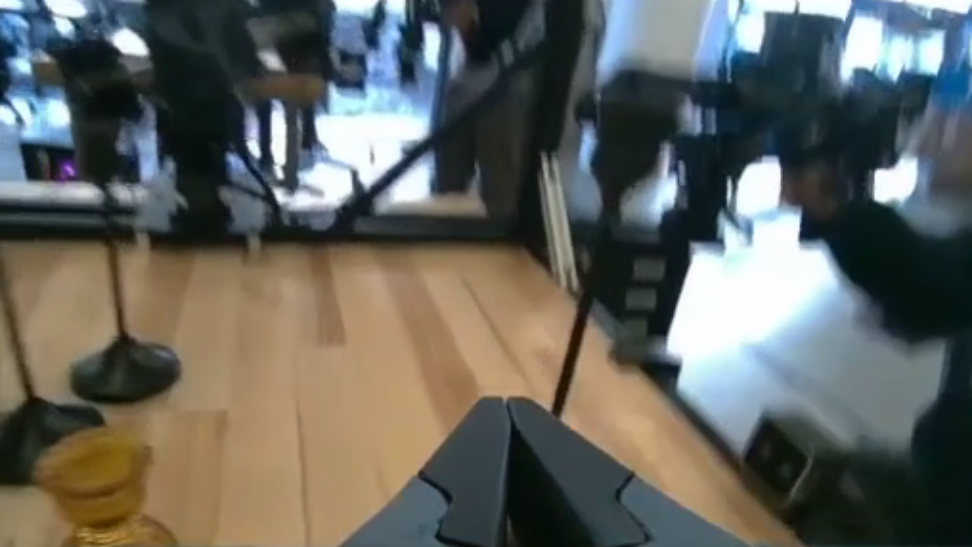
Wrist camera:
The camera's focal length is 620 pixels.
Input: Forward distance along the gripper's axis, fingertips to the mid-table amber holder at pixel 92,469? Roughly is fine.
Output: Looks like 11 centimetres.
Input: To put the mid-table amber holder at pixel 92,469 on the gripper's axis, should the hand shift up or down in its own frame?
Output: You'd move down.
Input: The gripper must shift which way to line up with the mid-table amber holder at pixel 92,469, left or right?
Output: Left.
